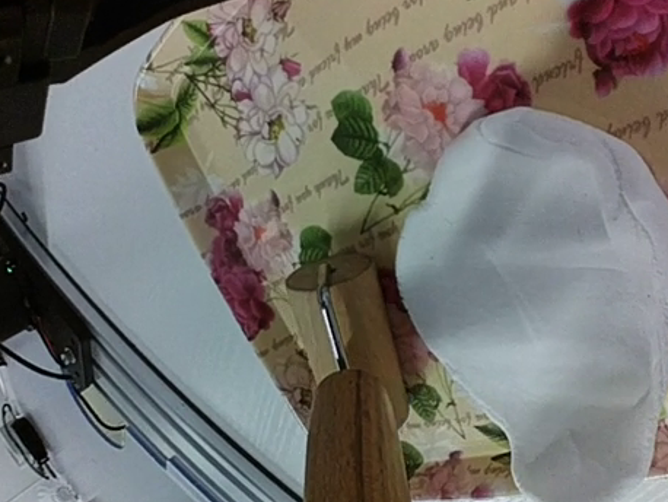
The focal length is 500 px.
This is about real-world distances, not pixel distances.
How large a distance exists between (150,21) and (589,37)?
12.7cm

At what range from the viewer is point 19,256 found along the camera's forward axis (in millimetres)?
369

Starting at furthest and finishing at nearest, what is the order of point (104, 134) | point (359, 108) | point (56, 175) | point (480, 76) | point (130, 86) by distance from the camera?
point (56, 175)
point (104, 134)
point (130, 86)
point (359, 108)
point (480, 76)

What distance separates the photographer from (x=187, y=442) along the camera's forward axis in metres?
0.305

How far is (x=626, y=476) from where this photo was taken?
124mm

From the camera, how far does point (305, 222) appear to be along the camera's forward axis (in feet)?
0.617

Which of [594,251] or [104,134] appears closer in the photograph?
[594,251]

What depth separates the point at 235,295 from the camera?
21.8cm

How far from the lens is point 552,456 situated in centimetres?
13.9

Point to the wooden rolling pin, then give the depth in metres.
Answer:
(355,461), 0.097 metres

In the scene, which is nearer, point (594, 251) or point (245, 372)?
point (594, 251)

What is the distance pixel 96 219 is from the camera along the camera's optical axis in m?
0.294

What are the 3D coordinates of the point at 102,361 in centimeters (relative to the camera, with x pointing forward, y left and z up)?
(34.3, 17.4, -7.9)

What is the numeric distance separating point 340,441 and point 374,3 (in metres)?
0.123

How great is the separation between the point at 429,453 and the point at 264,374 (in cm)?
9.2

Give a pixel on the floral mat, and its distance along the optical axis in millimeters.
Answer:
(401, 110), 149 millimeters

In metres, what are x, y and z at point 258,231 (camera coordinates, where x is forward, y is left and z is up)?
(0.204, 0.031, 0.008)

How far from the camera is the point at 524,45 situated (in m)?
0.121

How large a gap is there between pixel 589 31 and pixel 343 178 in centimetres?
9.3
